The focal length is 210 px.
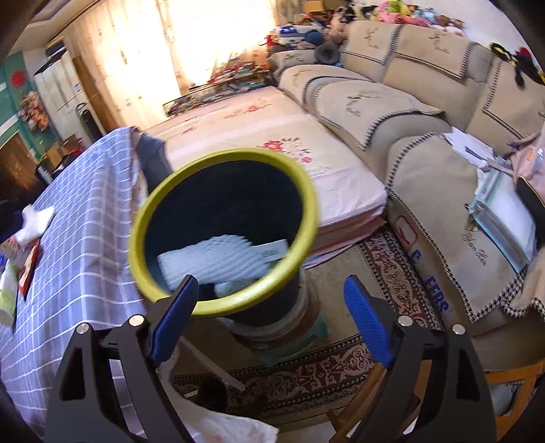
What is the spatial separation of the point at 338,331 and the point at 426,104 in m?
1.259

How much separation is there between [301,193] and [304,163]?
835mm

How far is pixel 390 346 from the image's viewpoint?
58mm

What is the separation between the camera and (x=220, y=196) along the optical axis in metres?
0.336

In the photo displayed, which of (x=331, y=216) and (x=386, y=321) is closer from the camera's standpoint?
(x=386, y=321)

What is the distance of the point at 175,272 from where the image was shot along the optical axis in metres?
0.227

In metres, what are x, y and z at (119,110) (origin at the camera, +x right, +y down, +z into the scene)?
(-1.976, -1.470, 1.915)

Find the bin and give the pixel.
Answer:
(225, 232)

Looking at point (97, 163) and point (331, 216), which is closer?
point (97, 163)

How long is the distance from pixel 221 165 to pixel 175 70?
2649 millimetres

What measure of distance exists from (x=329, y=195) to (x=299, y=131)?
1.983 feet

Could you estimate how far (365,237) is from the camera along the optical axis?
899 millimetres

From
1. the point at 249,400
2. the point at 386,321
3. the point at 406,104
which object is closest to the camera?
the point at 386,321

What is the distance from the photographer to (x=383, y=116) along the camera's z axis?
0.693m

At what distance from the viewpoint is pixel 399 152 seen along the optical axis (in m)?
0.625

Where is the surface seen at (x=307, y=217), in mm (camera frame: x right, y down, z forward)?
(35, -5, 196)

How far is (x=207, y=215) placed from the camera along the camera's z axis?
34.5 cm

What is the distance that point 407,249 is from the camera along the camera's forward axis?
75.5 cm
